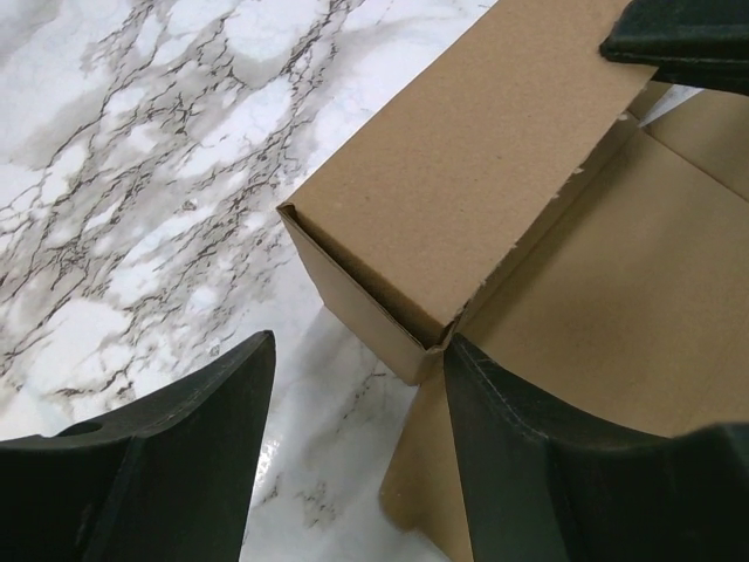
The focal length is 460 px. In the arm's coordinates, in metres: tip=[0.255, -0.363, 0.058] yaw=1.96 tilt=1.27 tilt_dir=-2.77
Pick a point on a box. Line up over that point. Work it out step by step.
Box: pixel (503, 207)
Where the gripper would land: (358, 344)
Offset right in the image: about 0.032 m
Offset up in the image: about 0.014 m
Image right, in the arm's axes = (cos(yaw), sin(yaw)) = (cos(1.96), sin(1.96)) = (-0.379, 0.925)
Image up, in the arm's axes = (-sin(yaw), cos(yaw)) = (-0.925, -0.379)
Move = offset right * image right + offset up * image up = 0.032 * (-0.379, 0.925) + 0.014 * (-0.925, -0.379) = (-0.025, 0.024) m
New position = tip + move = (0.255, -0.363) + (-0.025, 0.024) = (0.230, -0.339) m
Length of the move = sqrt((-0.025)^2 + 0.024^2) = 0.035 m
Lined up to begin with (within 0.02 m)? 0.035 >= 0.02, so no
